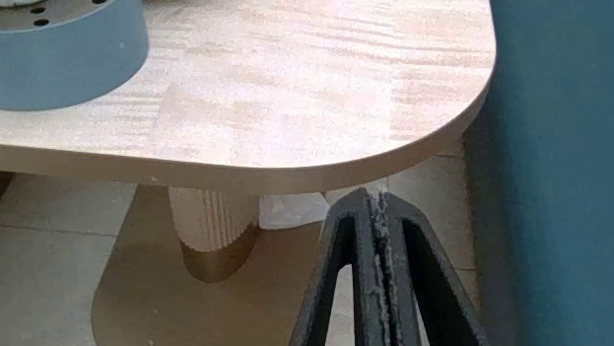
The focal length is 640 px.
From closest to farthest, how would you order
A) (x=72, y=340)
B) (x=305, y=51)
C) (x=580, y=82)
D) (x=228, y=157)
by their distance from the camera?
(x=228, y=157) < (x=305, y=51) < (x=580, y=82) < (x=72, y=340)

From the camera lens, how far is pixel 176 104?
36.5 cm

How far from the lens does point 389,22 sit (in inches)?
16.19

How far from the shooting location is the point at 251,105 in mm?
360

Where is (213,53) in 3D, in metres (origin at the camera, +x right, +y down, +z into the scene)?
(-0.058, -0.072, 0.399)

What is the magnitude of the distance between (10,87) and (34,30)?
34 mm

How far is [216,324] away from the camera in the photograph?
3.619 feet

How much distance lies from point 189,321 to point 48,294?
0.889 ft

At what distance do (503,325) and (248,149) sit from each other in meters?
0.512

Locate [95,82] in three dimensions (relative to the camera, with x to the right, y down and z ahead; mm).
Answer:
(-119, -50, 365)

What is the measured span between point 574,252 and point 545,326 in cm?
9.3

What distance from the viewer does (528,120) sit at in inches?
32.83

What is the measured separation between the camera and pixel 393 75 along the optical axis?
1.222 feet

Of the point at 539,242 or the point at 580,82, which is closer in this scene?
the point at 539,242

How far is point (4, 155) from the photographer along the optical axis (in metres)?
0.337

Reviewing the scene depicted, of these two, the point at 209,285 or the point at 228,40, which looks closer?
the point at 228,40

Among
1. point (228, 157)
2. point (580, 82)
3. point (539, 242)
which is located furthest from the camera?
point (580, 82)

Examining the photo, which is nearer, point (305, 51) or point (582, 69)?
point (305, 51)

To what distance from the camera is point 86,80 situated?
1.185 feet

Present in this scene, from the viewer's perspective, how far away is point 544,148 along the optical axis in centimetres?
79.2

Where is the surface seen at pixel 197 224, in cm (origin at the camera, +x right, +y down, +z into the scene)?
(-18.7, 8.8, 108.2)

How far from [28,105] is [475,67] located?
0.826 feet

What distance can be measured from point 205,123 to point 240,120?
1.9 cm
